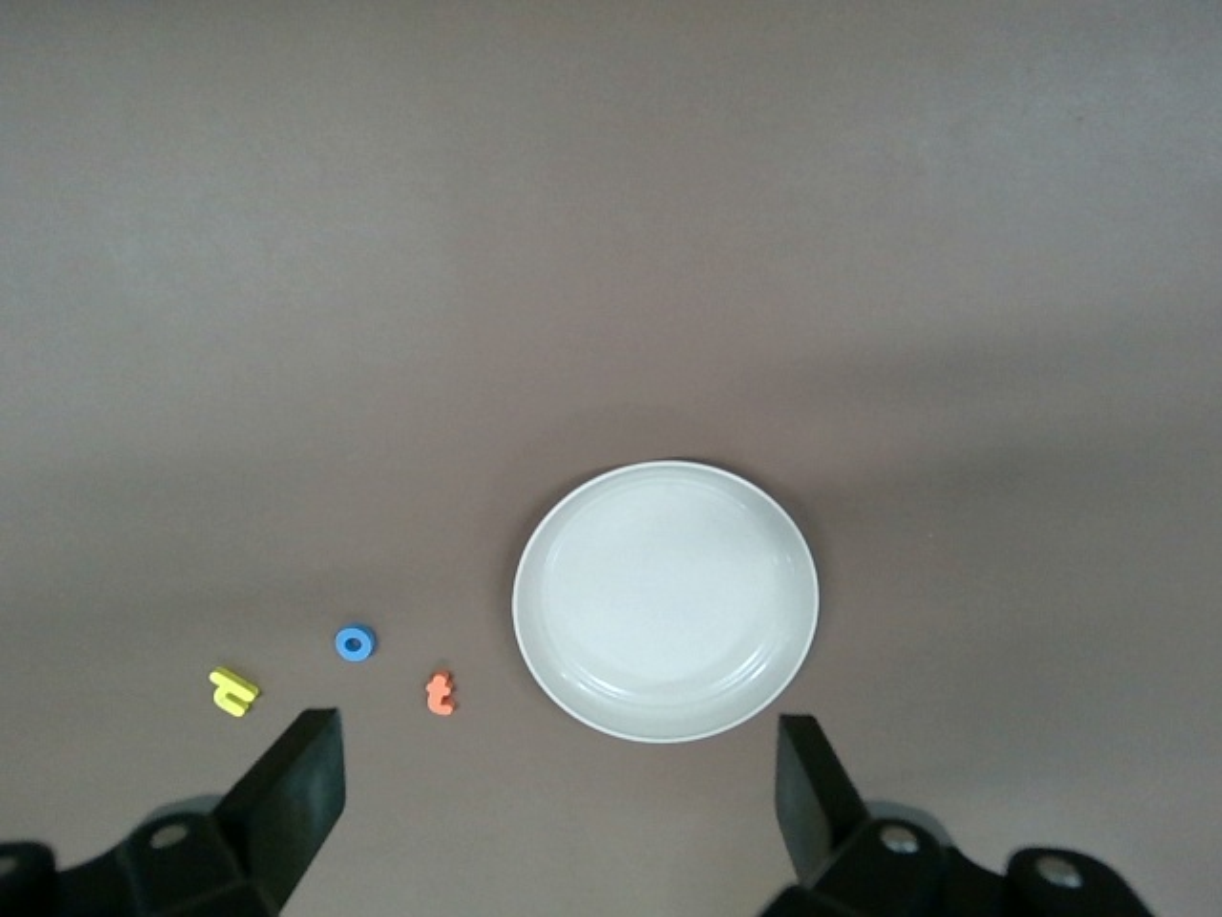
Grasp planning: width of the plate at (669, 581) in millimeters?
197
